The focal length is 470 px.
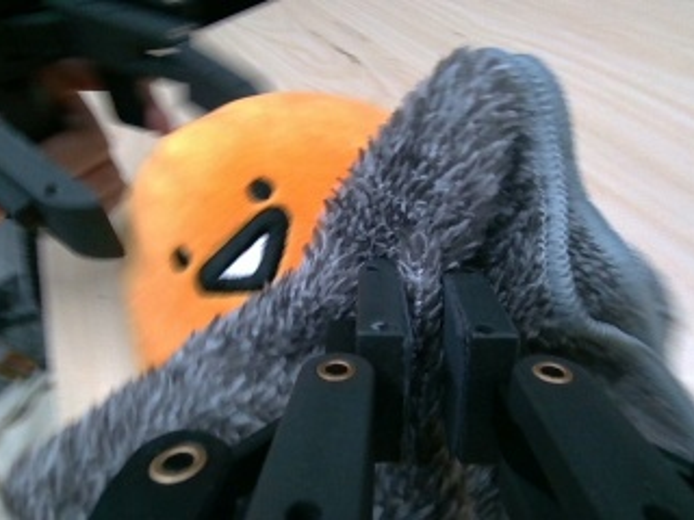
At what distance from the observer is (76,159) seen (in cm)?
19.3

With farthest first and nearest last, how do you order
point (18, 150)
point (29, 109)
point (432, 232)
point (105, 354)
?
point (105, 354) → point (29, 109) → point (18, 150) → point (432, 232)

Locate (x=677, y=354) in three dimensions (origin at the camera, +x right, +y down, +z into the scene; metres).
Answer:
(0.127, 0.036, 0.174)

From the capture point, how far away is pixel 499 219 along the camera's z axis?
0.092 meters

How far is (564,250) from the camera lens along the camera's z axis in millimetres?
89

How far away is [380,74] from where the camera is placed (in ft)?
1.180

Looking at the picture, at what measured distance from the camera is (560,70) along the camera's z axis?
12.28 inches

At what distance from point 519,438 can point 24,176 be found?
0.400 ft

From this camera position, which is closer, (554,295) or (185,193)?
(554,295)

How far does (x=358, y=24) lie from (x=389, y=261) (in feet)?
1.294

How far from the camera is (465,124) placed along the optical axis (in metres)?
0.087

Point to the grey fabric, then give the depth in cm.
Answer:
(473, 206), 8.8 cm

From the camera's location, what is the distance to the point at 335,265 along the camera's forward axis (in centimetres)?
9.4

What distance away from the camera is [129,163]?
35.7 cm

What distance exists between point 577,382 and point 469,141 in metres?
0.046

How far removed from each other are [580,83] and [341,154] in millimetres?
250

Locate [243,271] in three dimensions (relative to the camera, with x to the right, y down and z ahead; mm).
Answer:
(-27, 3, 127)

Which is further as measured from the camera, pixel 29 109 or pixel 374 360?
pixel 29 109
